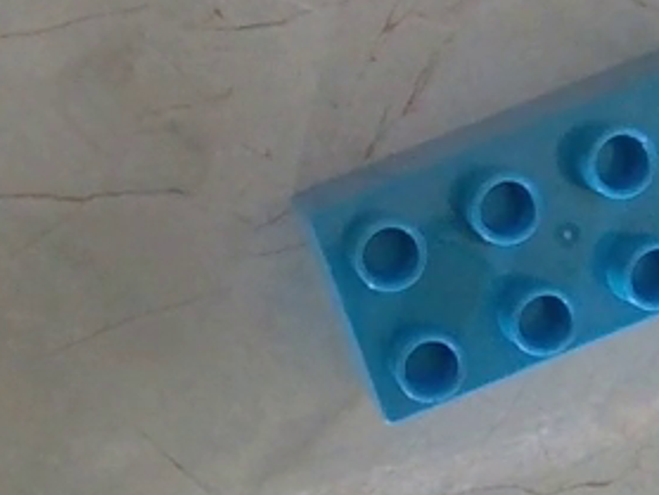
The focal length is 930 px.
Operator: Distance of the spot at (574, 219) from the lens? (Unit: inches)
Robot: 4.9 in
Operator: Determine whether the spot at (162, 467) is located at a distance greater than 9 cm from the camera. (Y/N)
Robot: Y
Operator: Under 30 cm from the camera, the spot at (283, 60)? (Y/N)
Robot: Y
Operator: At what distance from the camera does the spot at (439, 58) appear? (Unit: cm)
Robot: 13.8 cm
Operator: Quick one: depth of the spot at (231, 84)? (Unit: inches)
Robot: 5.3 in
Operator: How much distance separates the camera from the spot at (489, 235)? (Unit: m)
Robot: 0.119 m
